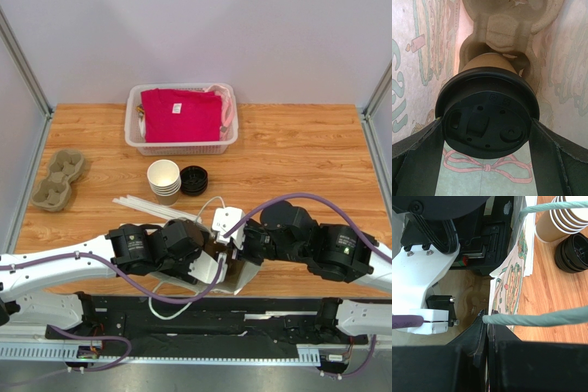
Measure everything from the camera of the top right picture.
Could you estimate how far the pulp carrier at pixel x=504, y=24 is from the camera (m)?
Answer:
0.20 meters
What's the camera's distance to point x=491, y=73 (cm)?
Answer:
13 centimeters
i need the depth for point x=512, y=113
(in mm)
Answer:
134 millimeters
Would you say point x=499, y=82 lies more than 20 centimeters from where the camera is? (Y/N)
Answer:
N
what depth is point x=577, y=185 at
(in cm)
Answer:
6 centimeters
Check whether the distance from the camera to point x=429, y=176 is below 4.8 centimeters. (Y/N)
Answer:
N
